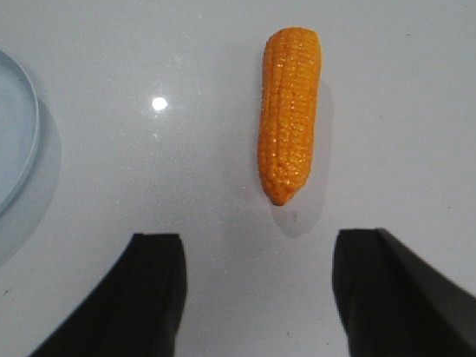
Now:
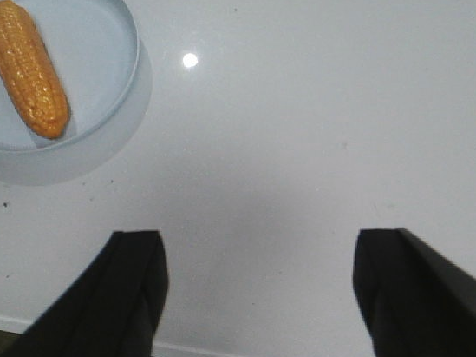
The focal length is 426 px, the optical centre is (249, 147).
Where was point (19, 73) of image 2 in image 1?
out of view
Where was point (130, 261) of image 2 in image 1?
on the gripper
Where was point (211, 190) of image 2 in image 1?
hidden
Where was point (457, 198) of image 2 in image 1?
hidden
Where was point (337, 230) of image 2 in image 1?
[296, 331]
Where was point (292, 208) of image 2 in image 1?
[238, 306]
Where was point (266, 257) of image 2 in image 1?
out of view
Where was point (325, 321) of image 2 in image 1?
out of view
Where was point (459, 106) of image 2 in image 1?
[425, 156]
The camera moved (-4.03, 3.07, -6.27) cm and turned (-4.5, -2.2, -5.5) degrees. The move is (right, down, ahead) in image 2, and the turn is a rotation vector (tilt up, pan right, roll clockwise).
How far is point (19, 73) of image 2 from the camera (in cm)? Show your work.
In image 1: out of view, so can't triangulate
Estimated depth ≈ 34.8 cm
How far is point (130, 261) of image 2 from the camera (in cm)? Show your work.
In image 1: it moves with the camera, so can't triangulate
Estimated depth ≈ 9.5 cm
